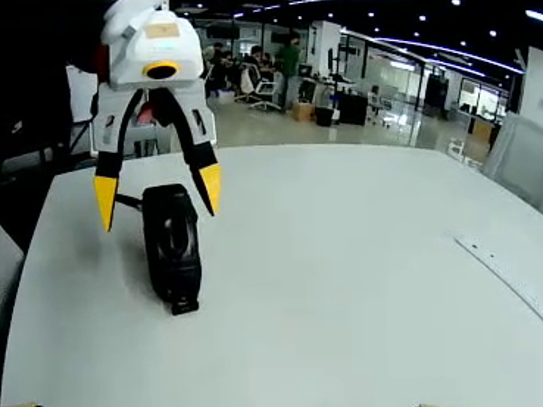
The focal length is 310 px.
> How far away from the viewer does point [270, 19] sit?
A: 562.2 centimetres
B: 1180.4 centimetres
C: 267.8 centimetres
A
> What depth does the camera see point [52, 228] at?
A: 34.0 centimetres
B: 18.4 centimetres
C: 5.4 centimetres
D: 10.0 centimetres
A
> In this picture, how far from the camera is point [339, 87]?
A: 1107.2 centimetres
B: 496.2 centimetres
C: 741.2 centimetres
B
> By how much does the camera's distance to point [224, 93] exceed its distance to point [2, 385]?
A: 508.5 centimetres
B: 1290.5 centimetres
C: 810.1 centimetres
A
> Which has the larger distance to the camera, point [50, 338] or point [327, 228]?
A: point [327, 228]
B: point [50, 338]
A
> Between point [2, 385] and point [270, 19], what's the distance?
A: 1385.2 centimetres
B: 675.4 centimetres
B
